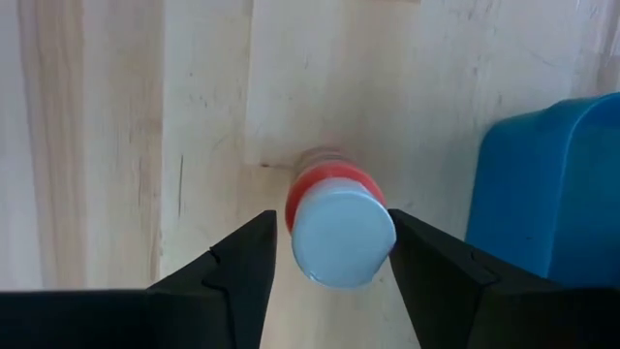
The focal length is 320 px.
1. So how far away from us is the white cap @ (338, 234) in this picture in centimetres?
7.8 centimetres
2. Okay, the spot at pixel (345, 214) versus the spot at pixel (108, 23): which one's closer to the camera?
the spot at pixel (345, 214)
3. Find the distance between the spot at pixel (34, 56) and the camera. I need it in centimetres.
16.7 centimetres
